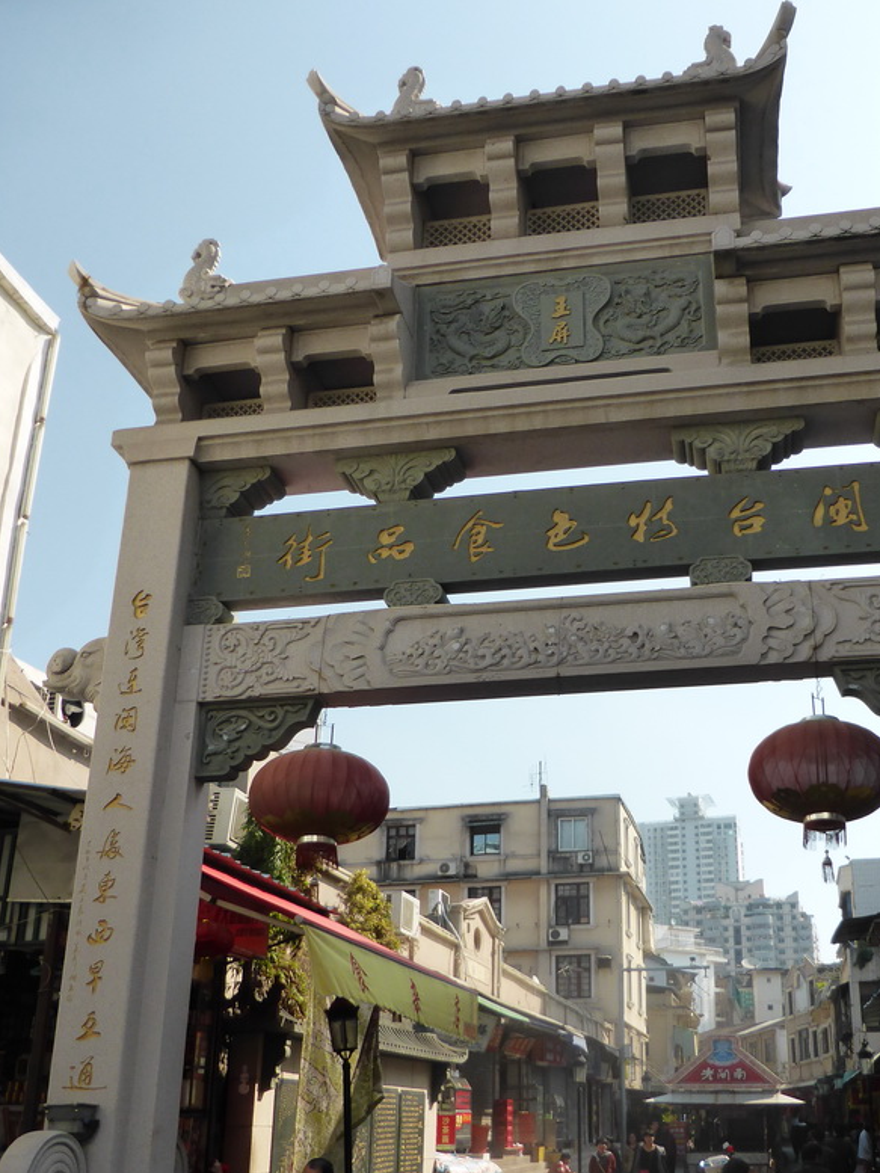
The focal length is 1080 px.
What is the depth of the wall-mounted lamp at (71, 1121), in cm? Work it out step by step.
Edges: (43, 1123), (100, 1124)
Real size ≈ 31.4 cm
Size in pixels = √((100 − 43)² + (1124 − 1123)²) = 57 px
Distance = focal length × real size ÷ size in pixels = 1080 × 31.4 ÷ 57 = 594.9 cm
